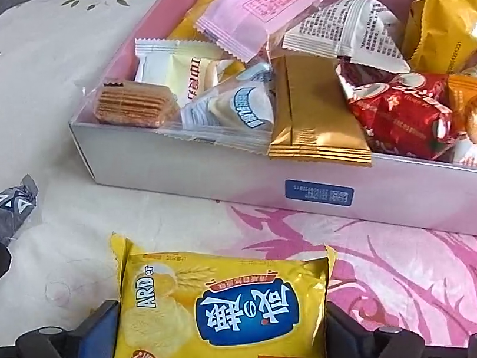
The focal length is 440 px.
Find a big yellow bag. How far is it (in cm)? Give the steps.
Position in the image: (221, 332)
Opposite edges: (120, 315), (324, 333)
Apparent size = √((324 − 120)² + (333 − 315)²) = 205 px
Actual size ≈ 6.0 cm
Depth = focal length × actual size / apparent size = 440 × 6.0 / 205 = 12.9 cm
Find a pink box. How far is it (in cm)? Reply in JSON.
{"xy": [401, 191], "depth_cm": 18.2}
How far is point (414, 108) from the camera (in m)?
0.17
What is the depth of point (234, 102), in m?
0.19
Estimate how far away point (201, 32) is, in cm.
23.3
